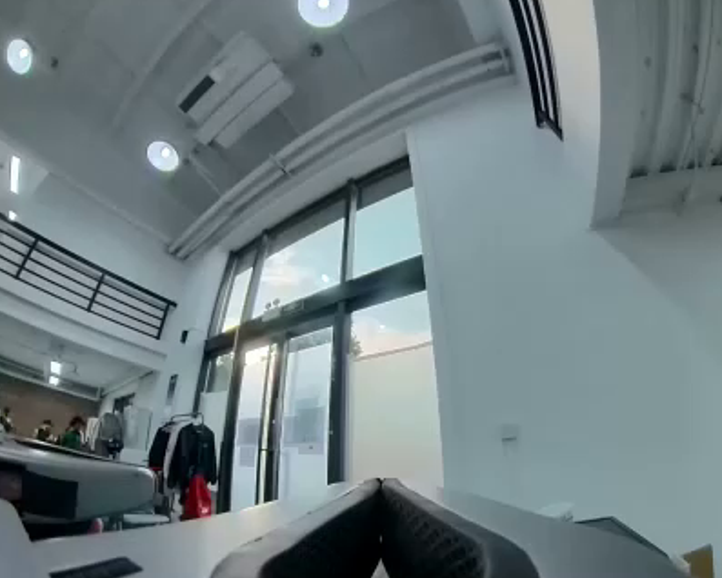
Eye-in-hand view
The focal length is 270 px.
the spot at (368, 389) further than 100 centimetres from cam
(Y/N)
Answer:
Y
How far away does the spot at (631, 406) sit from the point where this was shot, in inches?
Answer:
About 34.0 inches.
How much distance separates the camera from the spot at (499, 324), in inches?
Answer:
The spot at (499, 324) sits about 57.5 inches away.
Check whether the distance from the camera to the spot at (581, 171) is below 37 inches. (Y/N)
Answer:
N
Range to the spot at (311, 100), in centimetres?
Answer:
The depth is 365.0 centimetres.
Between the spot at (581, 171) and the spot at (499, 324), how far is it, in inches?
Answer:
41.7 inches
